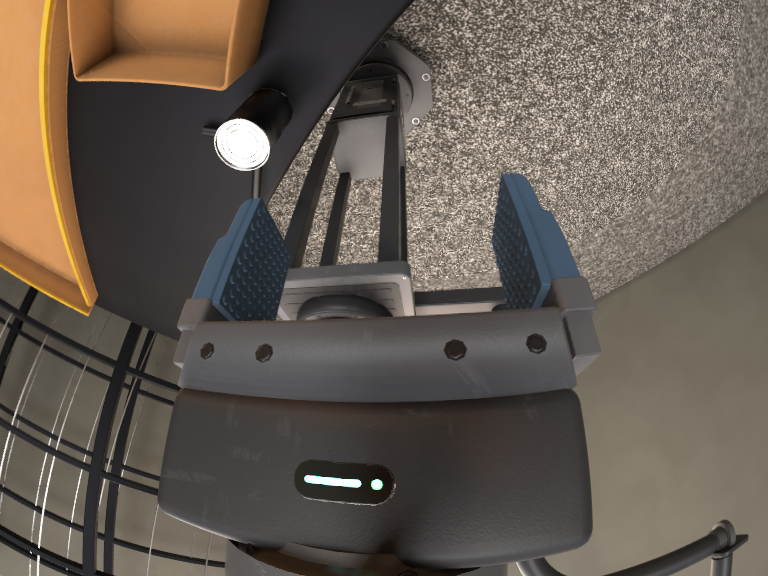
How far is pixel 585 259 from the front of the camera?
162.8cm

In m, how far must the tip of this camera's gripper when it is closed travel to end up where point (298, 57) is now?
0.320

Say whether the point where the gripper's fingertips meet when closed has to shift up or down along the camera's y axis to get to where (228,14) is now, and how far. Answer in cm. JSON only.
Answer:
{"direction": "up", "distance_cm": 28.9}

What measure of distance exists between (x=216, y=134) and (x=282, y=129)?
85mm

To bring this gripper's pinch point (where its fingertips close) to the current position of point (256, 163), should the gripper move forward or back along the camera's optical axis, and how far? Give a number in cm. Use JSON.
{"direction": "forward", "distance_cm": 19.8}

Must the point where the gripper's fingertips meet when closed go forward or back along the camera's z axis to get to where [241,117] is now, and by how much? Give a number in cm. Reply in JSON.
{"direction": "forward", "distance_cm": 14.9}

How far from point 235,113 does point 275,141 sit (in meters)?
0.060

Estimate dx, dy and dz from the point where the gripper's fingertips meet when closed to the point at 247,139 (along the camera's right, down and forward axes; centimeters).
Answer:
(-15.0, -13.5, 17.1)

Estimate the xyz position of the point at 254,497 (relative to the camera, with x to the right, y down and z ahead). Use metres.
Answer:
(-0.026, 0.041, 0.049)

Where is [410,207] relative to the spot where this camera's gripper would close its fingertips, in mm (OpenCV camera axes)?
(122, -340, 1281)

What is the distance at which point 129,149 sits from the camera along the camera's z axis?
1.237ft

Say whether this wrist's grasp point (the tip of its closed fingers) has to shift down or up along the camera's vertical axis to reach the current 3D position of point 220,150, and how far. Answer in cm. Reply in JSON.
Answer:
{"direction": "up", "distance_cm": 13.0}

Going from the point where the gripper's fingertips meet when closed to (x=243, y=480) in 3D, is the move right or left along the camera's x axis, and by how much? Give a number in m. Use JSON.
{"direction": "left", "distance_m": 0.028}

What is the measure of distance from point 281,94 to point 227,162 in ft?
0.376

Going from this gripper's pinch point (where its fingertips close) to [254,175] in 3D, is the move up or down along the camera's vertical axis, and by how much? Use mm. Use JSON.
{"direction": "up", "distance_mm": 142}

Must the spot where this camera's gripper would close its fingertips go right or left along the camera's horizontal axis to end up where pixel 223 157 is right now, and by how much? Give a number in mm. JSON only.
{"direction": "left", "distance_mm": 188}

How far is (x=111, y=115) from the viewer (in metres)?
0.317

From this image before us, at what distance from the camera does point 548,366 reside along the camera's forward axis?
0.057m

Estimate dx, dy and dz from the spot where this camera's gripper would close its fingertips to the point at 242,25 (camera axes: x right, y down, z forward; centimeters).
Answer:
(-13.6, -22.4, 7.9)

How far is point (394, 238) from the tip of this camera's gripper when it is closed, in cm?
26.5
